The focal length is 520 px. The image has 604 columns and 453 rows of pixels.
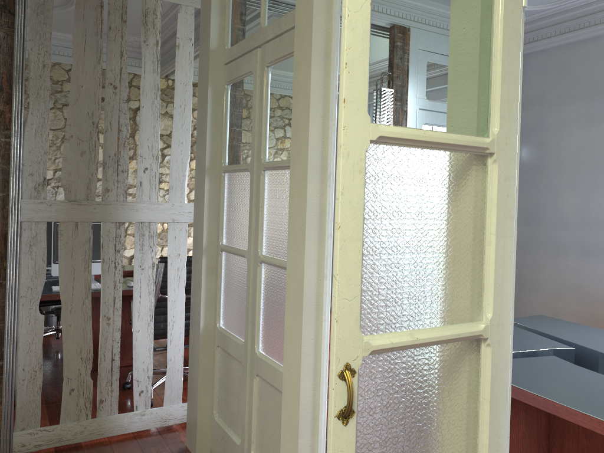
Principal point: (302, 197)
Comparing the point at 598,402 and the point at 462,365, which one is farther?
the point at 598,402

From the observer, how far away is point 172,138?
10.5 ft

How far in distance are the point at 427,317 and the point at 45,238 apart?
241 centimetres

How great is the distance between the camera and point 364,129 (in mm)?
1028

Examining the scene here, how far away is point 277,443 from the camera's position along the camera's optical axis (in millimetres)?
2260

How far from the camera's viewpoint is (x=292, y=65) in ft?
7.34

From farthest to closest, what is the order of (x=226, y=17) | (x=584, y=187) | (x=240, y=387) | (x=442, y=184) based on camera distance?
(x=584, y=187), (x=226, y=17), (x=240, y=387), (x=442, y=184)

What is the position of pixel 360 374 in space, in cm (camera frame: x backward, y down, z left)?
(-105, 36, -12)

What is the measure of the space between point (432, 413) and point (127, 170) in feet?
7.92

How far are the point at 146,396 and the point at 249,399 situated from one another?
1.00 m

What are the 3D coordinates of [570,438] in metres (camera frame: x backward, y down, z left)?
(-2.59, 1.20, -1.33)

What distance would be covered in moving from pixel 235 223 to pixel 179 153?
2.49 ft

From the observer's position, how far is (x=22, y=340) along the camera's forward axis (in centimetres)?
282

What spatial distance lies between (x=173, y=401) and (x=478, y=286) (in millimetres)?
2578

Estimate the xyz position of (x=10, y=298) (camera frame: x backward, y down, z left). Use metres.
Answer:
(-2.76, 0.53, 1.54)

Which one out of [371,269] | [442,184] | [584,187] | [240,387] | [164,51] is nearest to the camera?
[371,269]

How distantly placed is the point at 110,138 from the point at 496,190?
241 centimetres

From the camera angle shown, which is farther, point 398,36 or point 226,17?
point 226,17

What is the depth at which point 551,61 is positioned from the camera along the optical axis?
438 cm

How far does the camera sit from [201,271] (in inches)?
113

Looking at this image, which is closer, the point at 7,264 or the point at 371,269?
the point at 371,269

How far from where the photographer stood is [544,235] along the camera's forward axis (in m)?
4.39

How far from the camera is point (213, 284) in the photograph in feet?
9.52
